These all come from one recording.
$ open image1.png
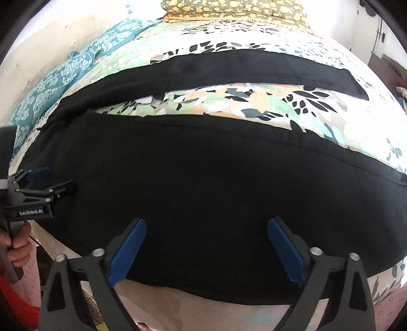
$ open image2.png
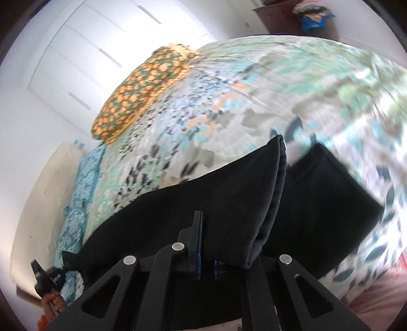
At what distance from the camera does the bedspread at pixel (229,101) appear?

36.1 cm

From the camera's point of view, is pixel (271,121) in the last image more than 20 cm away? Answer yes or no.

yes

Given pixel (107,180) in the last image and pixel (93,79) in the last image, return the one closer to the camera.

pixel (107,180) in the last image

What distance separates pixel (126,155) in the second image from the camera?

70.4 cm

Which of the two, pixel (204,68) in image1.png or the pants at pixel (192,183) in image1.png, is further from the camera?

pixel (204,68) in image1.png

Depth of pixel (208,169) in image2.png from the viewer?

28.8 cm

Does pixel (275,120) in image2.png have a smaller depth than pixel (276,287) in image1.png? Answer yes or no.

no

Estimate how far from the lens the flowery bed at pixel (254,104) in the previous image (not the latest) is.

18.5 cm

